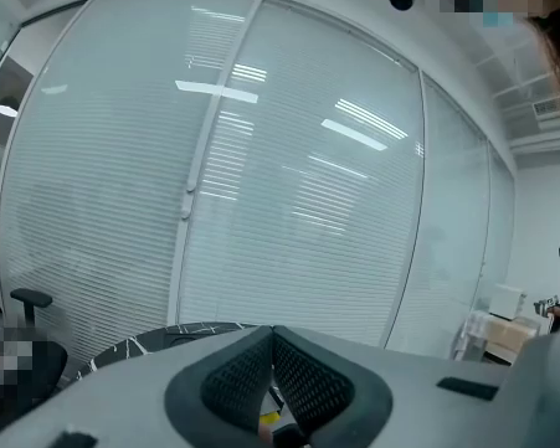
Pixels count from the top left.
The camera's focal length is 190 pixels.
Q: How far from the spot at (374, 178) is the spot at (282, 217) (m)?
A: 0.467 m
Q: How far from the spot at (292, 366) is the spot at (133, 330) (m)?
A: 0.839 m
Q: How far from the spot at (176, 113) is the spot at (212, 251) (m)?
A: 0.537 m
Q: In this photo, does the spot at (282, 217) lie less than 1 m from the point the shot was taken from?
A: yes
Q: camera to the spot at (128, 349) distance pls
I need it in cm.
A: 33.9 cm
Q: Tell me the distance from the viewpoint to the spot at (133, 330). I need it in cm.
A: 55.7 cm
